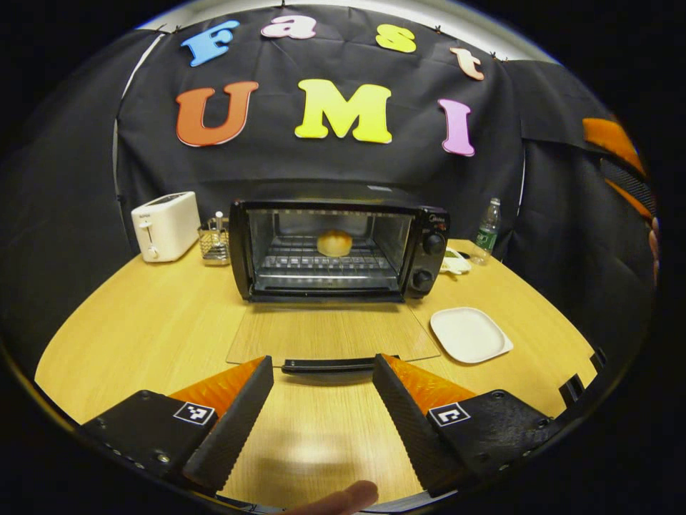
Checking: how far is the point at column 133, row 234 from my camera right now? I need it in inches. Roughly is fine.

It's about 23 inches away.

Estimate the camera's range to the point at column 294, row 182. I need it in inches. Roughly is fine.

About 26 inches from the camera.

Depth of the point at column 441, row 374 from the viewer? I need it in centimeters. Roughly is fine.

24 centimeters, roughly.

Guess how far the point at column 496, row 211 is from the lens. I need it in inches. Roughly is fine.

Somewhere near 19 inches.

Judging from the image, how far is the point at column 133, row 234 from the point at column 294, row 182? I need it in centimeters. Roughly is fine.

Somewhere around 68 centimeters.

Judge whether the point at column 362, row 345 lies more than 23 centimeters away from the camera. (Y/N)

Y

